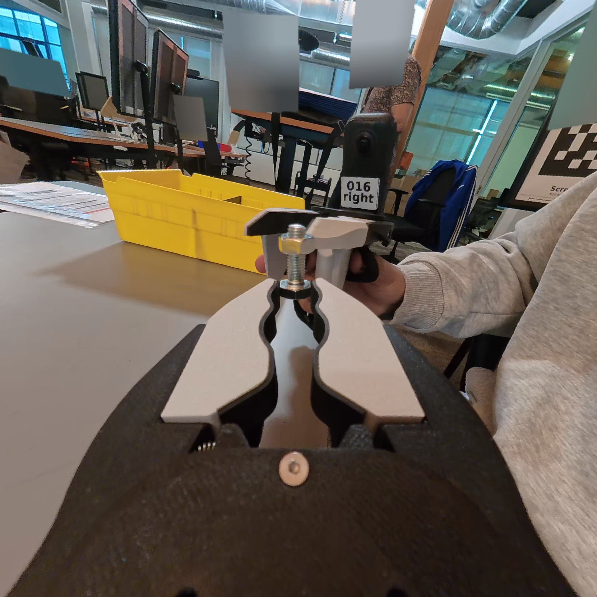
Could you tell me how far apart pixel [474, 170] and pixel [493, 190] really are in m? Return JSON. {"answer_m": 3.17}
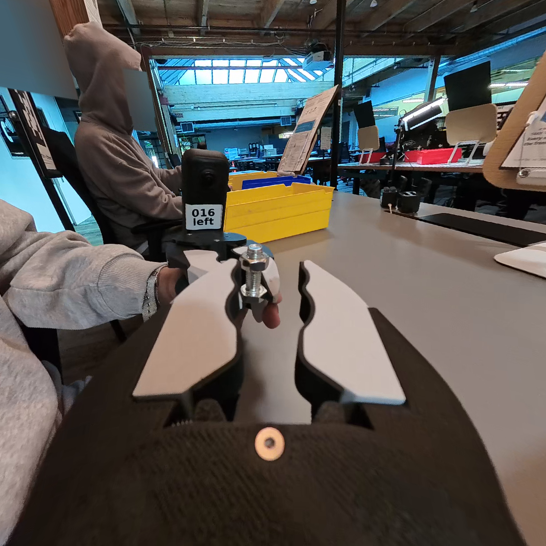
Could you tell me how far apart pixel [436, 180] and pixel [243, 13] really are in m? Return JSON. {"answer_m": 5.18}
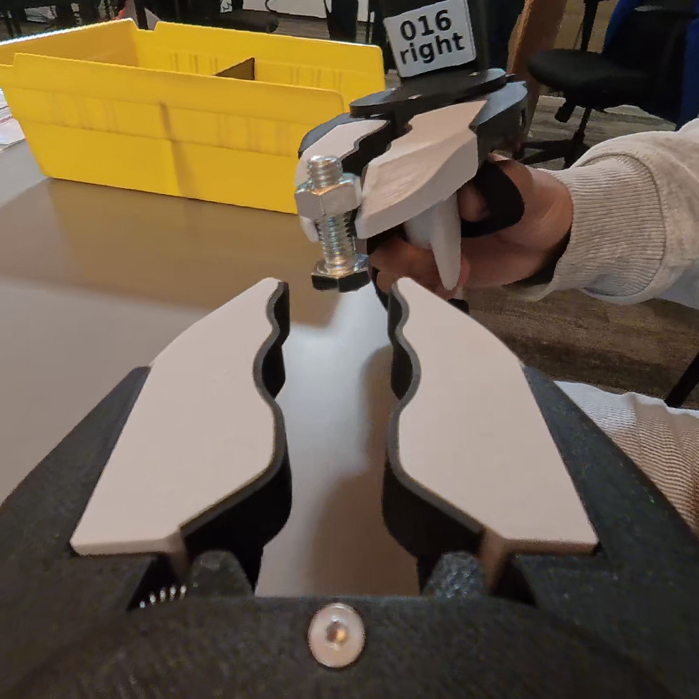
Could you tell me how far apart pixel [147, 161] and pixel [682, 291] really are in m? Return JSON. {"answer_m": 0.41}
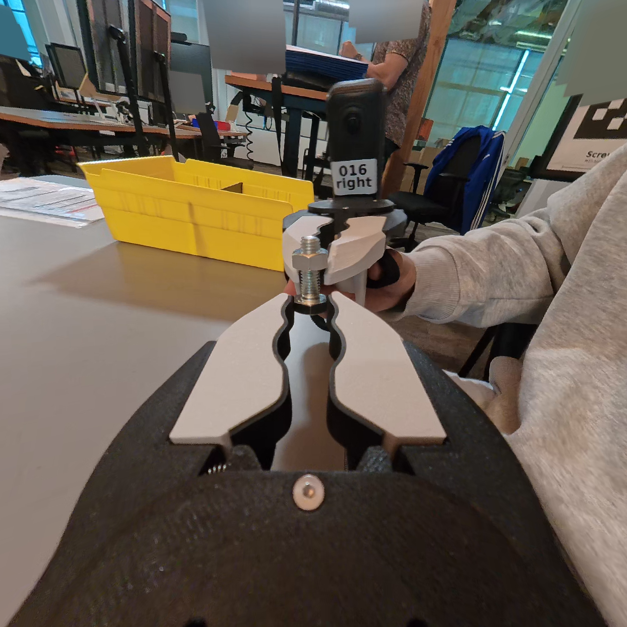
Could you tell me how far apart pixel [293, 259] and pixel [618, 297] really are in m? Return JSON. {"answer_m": 0.28}
